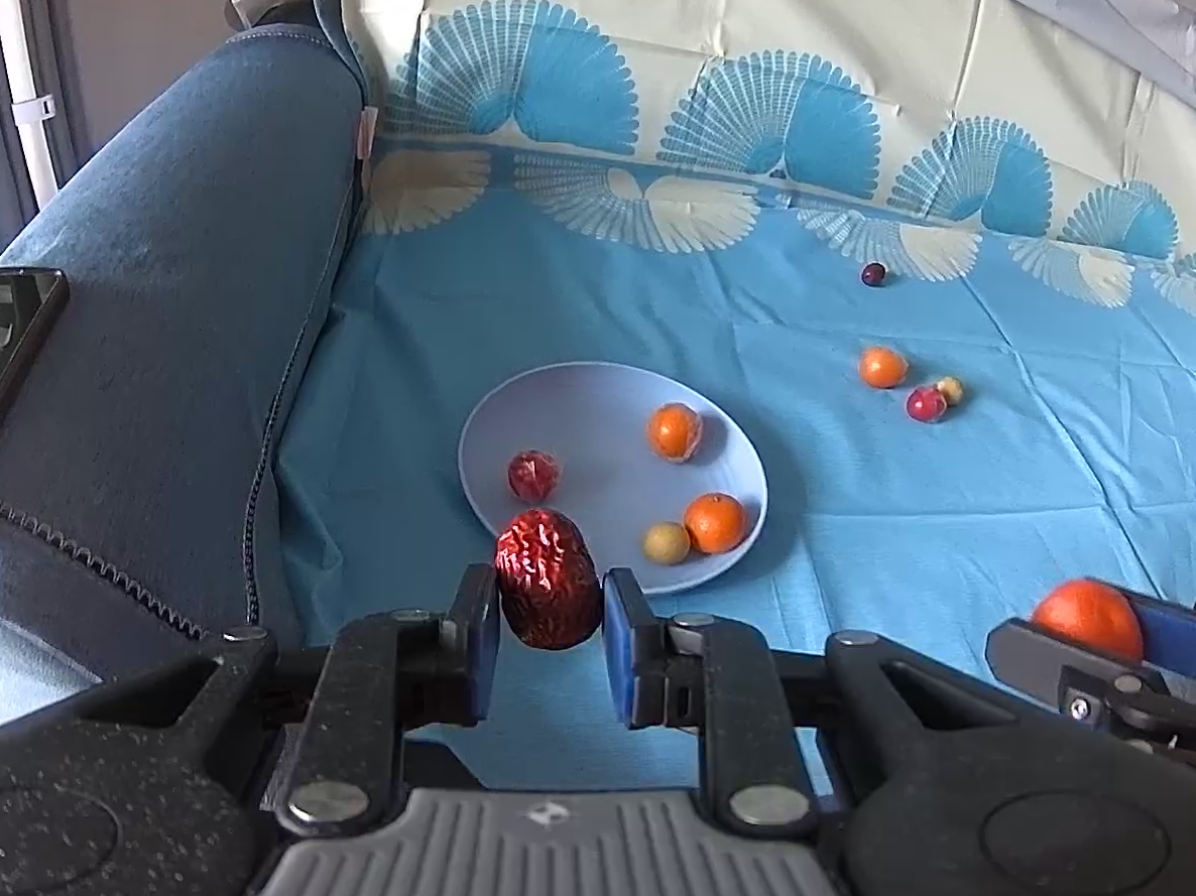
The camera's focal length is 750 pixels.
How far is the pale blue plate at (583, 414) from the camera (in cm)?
48.3
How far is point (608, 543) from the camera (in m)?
0.450
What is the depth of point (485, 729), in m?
0.354
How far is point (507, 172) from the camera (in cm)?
77.8
